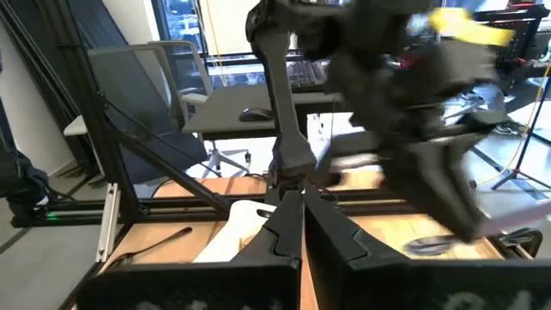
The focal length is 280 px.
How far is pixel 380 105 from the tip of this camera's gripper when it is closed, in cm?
15.8

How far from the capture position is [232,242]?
50.8 centimetres

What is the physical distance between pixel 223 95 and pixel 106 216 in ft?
2.798

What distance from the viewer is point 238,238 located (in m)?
0.525

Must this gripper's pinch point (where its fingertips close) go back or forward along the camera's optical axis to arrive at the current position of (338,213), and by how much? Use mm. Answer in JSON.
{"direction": "back", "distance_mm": 24}

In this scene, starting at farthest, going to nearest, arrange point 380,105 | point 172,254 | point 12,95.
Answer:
1. point 12,95
2. point 172,254
3. point 380,105

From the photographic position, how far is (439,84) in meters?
0.198

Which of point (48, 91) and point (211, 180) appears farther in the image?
point (48, 91)

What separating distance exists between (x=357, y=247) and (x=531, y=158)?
320.9 cm

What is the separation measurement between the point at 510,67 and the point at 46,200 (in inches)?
100.14

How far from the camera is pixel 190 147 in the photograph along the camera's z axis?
1.765 meters

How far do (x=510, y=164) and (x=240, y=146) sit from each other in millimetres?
2283

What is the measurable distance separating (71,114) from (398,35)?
2840mm

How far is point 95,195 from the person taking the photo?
2228 mm

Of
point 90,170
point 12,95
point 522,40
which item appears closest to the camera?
point 522,40

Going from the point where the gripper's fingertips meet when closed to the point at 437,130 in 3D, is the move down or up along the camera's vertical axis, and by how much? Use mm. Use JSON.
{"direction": "up", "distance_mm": 38}

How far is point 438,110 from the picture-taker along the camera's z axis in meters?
0.225

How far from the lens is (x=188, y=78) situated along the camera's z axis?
6.500ft

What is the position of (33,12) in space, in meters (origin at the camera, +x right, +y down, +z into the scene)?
(-1.904, -1.092, 2.120)

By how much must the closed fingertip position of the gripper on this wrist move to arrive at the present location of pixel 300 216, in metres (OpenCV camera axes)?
(-0.005, -0.001, -0.028)

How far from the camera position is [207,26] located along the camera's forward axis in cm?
277.4

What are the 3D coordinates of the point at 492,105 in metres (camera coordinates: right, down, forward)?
(2.105, -0.488, 2.735)

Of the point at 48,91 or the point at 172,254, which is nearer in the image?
the point at 172,254

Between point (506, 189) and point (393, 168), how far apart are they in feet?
8.025

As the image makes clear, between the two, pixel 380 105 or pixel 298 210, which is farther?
pixel 380 105

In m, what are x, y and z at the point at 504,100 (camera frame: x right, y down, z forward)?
(2.208, -0.537, 2.724)

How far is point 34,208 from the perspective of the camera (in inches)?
24.71
